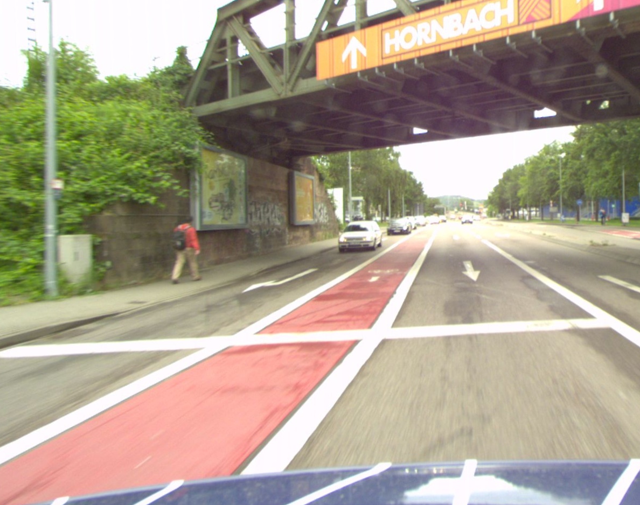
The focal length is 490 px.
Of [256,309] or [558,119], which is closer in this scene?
[256,309]

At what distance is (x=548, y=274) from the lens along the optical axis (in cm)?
1124

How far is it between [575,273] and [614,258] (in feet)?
11.1

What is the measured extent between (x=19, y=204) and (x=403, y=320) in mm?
9387

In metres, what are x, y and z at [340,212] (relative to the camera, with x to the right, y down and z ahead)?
(2.23, -3.48, 44.53)

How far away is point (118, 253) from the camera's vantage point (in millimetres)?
13899

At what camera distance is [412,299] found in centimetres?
992

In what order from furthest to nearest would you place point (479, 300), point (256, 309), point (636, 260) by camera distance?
point (636, 260), point (256, 309), point (479, 300)

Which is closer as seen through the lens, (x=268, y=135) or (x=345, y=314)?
(x=345, y=314)

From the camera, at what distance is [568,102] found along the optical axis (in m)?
15.3

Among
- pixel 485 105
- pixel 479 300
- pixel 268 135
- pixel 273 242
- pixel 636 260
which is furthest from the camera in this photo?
pixel 273 242

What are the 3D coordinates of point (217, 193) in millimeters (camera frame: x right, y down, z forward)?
(-3100, -2068, 18391)

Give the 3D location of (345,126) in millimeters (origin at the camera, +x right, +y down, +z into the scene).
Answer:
(1212, -5179, 20590)

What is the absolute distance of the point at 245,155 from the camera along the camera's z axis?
2395cm

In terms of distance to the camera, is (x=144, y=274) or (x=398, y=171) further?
(x=398, y=171)

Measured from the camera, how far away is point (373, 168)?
5459 centimetres

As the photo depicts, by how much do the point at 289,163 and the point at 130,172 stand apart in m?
16.9

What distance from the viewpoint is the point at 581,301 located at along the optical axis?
7757 mm

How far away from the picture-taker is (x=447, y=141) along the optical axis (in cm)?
2169

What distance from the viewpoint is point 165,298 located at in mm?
12803

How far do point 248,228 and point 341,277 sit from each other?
276 inches

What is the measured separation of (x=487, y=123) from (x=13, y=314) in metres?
17.0

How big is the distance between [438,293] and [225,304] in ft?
14.6
